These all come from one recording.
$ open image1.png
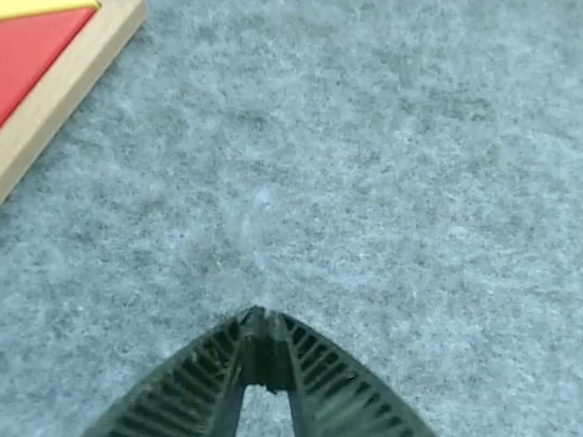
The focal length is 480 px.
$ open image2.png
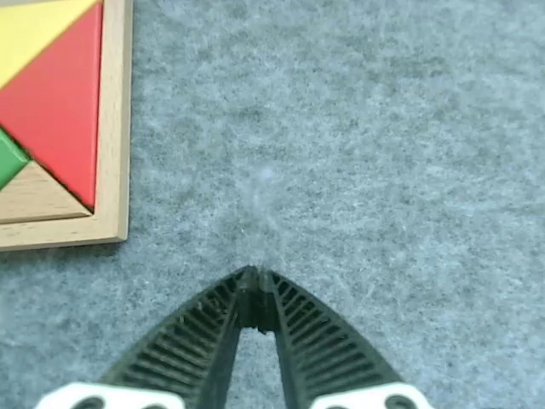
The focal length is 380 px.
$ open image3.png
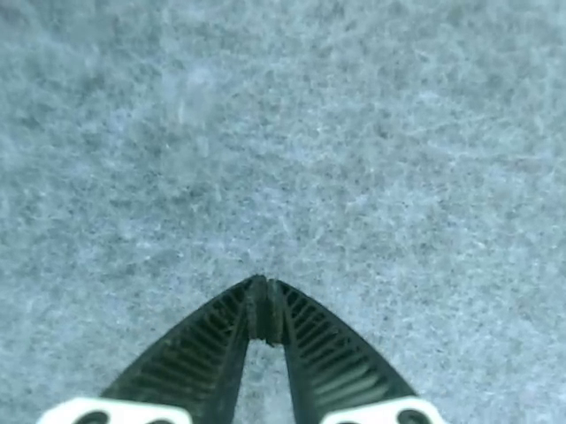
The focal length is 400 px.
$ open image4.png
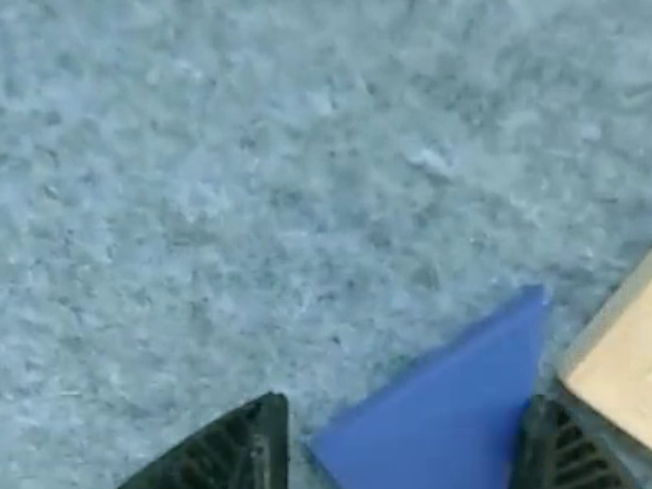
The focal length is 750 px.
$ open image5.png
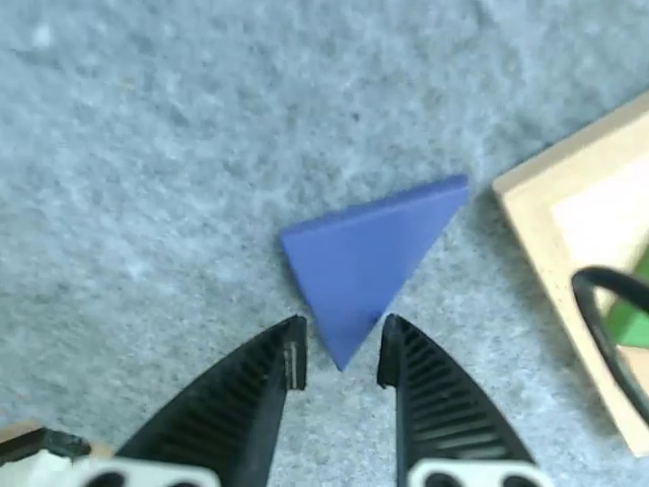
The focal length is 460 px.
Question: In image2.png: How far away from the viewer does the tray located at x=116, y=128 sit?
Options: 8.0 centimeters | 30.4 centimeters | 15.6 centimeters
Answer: 15.6 centimeters

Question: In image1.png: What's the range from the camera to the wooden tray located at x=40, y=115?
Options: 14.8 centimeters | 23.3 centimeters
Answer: 14.8 centimeters

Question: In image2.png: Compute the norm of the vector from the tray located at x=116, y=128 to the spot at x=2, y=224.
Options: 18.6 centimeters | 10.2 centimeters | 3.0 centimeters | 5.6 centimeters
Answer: 5.6 centimeters

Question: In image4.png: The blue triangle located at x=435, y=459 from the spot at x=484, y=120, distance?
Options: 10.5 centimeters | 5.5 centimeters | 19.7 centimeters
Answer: 5.5 centimeters

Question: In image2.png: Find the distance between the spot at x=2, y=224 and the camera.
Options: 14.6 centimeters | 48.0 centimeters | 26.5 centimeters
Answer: 14.6 centimeters

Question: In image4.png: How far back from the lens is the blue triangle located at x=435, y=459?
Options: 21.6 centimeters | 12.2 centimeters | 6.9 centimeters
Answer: 12.2 centimeters

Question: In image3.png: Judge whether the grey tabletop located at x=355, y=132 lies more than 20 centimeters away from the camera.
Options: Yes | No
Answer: No

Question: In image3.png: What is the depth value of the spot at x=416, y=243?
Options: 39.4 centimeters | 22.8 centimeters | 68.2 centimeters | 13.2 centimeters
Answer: 13.2 centimeters

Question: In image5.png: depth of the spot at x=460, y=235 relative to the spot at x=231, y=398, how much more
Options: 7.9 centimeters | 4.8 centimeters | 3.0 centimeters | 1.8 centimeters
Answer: 3.0 centimeters

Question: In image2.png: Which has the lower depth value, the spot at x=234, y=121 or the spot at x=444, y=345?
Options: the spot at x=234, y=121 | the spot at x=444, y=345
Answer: the spot at x=444, y=345

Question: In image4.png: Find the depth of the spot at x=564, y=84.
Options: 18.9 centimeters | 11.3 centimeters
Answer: 11.3 centimeters

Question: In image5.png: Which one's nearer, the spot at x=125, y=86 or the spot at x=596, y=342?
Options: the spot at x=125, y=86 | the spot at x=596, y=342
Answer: the spot at x=125, y=86

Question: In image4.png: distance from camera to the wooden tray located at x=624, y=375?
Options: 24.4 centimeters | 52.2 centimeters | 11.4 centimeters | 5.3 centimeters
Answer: 11.4 centimeters

